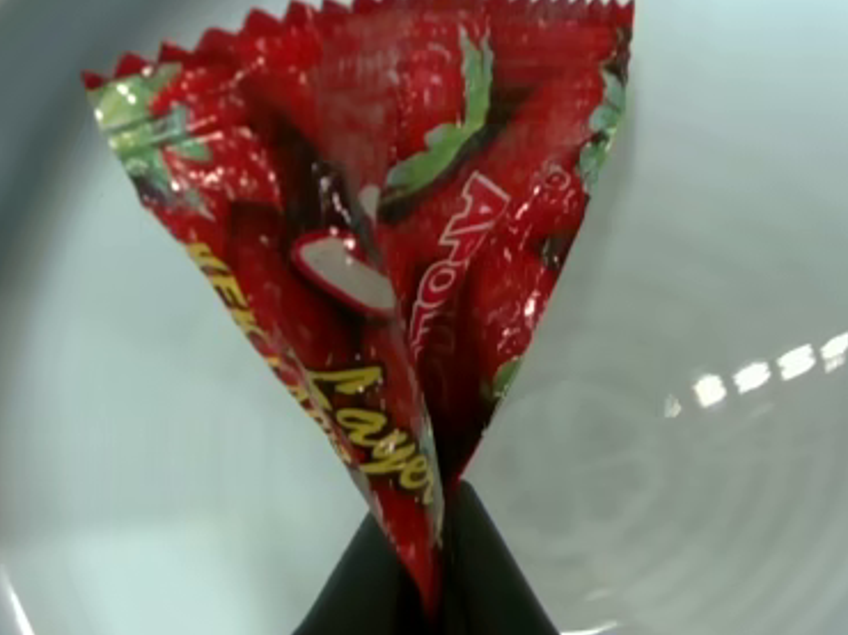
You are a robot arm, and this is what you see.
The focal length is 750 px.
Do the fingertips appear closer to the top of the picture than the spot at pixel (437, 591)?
yes
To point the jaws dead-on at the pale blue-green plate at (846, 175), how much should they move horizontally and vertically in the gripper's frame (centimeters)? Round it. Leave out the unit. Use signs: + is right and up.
[6, 3]
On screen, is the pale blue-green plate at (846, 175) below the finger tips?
no
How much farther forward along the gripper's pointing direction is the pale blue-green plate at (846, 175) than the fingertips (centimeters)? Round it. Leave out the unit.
3
